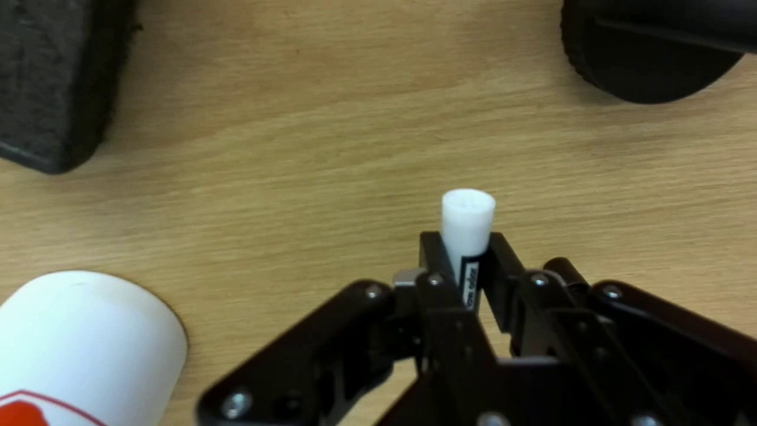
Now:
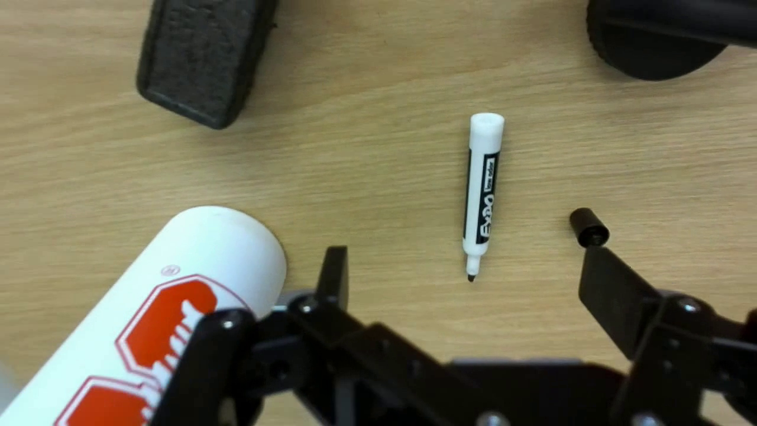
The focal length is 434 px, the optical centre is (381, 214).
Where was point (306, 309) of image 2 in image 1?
on the gripper
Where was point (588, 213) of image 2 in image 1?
[565, 264]
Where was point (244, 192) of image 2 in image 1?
[120, 252]
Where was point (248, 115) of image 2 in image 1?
[113, 151]
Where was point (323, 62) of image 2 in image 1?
[213, 78]
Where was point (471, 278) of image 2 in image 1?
hidden
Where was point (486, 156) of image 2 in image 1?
moved
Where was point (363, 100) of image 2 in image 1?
[273, 130]
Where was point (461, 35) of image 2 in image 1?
[400, 43]
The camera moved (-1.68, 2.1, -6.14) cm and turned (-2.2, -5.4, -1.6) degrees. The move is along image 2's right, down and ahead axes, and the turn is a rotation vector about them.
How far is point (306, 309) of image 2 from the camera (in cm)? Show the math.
Match in image 1: it moves with the camera, so can't triangulate
Estimated depth ~ 11.3 cm
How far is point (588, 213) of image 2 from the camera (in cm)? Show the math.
Match in image 1: (565, 264)
Lens distortion: small
Corrected for the turn = (565, 264) rotated by (2.2, 5.4, 1.6) degrees = (613, 255)
Shift in y = 255 - 213 = 42 px
Pixels from centre = 255 - 214 = 41 px
Depth = (focal length * move down - pixels from centre * move ahead) / shift = (434 * 2.1 - 41 * (-6.14)) / 42 = (911.4 - (-251.74)) / 42 = 1163.14 / 42 = 27.7 cm
